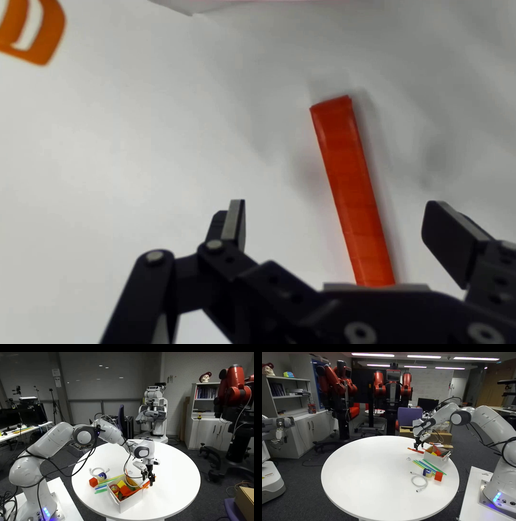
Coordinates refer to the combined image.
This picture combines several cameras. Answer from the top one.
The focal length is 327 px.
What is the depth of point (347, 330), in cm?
7.0
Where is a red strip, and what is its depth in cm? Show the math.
Pixel: (354, 191)
Edge pixels: (333, 198), (372, 189)
Apparent span = √((372 - 333)² + (198 - 189)²) = 40 px
Physical span ≈ 2.1 cm
Depth = focal length · physical span / apparent span = 327 · 2.1 / 40 = 17.2 cm
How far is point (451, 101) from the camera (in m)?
0.164
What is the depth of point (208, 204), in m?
0.199
